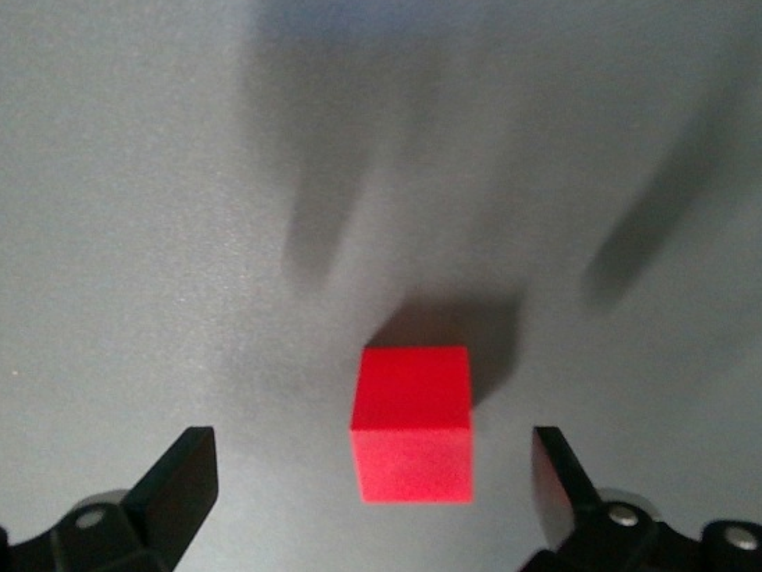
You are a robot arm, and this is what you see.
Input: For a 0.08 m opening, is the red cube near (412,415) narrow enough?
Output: Yes.
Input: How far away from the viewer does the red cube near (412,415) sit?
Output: Approximately 0.149 m.
